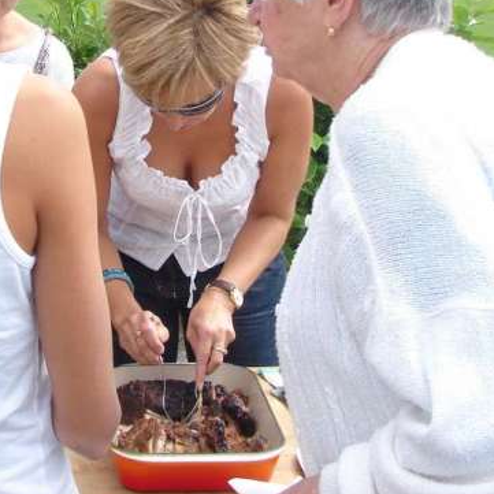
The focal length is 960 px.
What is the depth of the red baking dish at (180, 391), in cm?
157.0
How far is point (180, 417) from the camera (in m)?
1.766
